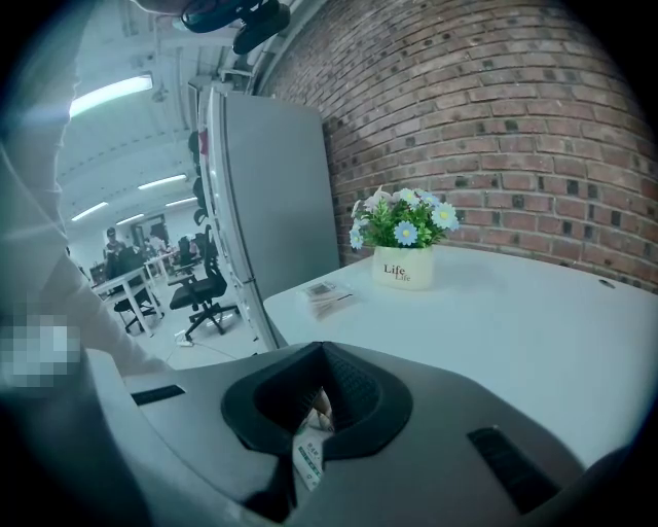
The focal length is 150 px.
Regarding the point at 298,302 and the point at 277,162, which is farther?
the point at 277,162

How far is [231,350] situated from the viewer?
43.90 inches

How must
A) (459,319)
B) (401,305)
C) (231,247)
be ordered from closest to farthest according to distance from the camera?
(459,319)
(401,305)
(231,247)

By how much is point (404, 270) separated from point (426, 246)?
0.055 m

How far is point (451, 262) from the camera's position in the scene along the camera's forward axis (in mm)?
341

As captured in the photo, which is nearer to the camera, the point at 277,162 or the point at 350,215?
the point at 277,162

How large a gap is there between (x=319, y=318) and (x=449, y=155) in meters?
0.636

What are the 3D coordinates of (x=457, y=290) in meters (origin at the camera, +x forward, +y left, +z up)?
(0.231, -0.232, -0.048)

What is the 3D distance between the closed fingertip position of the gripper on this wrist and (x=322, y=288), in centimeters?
16.5

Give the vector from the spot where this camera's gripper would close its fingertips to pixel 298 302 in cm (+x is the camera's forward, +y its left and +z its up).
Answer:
(15.8, 4.4, -1.4)

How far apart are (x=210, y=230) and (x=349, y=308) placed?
1516mm

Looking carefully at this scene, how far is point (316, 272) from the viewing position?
821mm

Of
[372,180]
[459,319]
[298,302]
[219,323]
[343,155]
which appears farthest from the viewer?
[219,323]

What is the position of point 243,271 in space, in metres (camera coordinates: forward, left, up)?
(0.591, 0.349, -0.029)

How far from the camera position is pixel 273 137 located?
0.540 metres

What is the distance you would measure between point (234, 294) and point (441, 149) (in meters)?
1.445

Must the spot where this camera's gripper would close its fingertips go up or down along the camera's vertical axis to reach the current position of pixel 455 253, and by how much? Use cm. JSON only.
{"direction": "up", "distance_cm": 8.5}

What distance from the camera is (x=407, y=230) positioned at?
0.701 feet

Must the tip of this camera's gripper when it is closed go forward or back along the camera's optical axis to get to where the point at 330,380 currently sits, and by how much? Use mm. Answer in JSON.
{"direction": "back", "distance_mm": 18}

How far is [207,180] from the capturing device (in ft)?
2.546

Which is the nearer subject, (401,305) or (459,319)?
(459,319)

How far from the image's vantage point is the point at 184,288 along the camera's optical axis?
1.084 m

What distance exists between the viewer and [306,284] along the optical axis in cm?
36.0

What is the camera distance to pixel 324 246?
825mm

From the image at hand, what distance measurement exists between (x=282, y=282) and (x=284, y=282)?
10 mm

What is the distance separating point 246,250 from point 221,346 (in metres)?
1.187

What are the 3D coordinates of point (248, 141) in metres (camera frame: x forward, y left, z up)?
(0.484, 0.318, 0.489)
